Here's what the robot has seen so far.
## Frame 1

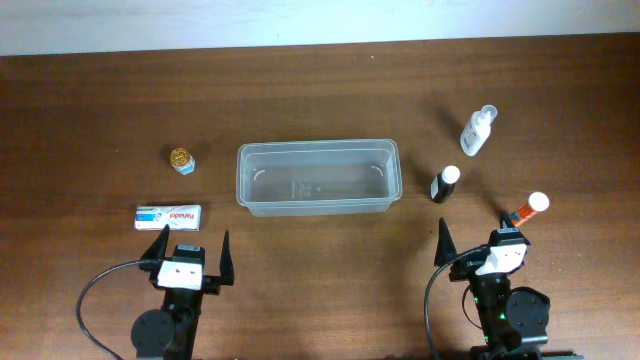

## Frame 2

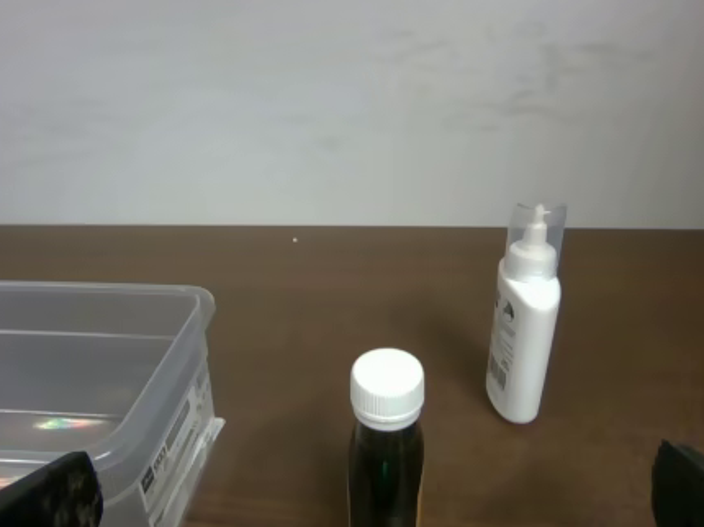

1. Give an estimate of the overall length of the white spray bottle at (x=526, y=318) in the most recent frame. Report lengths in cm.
13.7
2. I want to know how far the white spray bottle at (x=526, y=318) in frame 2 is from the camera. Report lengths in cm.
29.8
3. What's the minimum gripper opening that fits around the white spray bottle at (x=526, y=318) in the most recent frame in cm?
3.6
